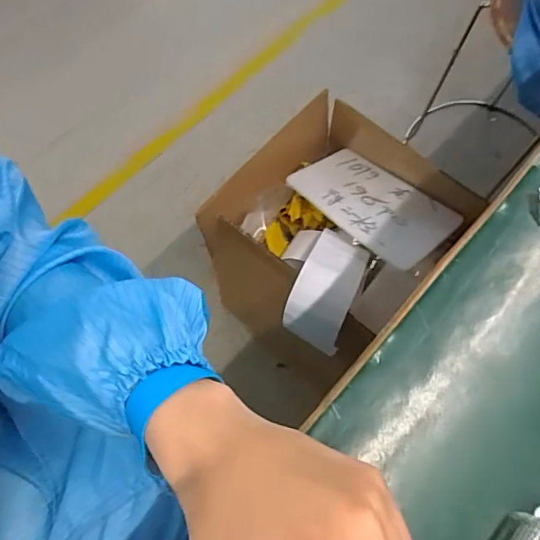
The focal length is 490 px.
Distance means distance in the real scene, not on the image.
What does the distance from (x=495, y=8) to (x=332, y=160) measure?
406 millimetres

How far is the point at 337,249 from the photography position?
2.379ft

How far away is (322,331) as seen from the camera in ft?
2.175

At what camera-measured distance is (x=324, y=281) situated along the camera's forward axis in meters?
0.654

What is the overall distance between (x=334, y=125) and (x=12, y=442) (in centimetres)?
64.8

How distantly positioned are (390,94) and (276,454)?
123.3 centimetres

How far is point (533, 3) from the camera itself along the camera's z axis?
0.725 metres

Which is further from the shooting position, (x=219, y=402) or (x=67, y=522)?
(x=67, y=522)

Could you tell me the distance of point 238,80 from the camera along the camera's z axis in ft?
4.034

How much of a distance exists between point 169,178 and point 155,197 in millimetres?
56

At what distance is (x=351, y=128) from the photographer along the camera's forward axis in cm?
79.6

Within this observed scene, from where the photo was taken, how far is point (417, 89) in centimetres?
125.4

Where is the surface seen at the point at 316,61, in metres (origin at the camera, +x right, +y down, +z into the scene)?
(0.124, -0.558, 1.264)

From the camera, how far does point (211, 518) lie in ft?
0.682

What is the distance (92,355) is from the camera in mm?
258

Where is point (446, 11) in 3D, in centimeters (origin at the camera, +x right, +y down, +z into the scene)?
(41.6, -61.0, 111.9)

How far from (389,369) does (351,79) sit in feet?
3.838

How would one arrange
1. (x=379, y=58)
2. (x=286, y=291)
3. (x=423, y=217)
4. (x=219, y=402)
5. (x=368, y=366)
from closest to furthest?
(x=219, y=402)
(x=368, y=366)
(x=286, y=291)
(x=423, y=217)
(x=379, y=58)

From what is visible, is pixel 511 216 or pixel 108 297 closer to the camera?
pixel 108 297

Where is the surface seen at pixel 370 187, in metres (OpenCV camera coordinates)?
(0.164, -0.138, 0.793)

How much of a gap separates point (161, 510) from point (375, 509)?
0.918 ft

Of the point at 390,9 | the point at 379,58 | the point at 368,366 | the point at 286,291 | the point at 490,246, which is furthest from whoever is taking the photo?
the point at 379,58
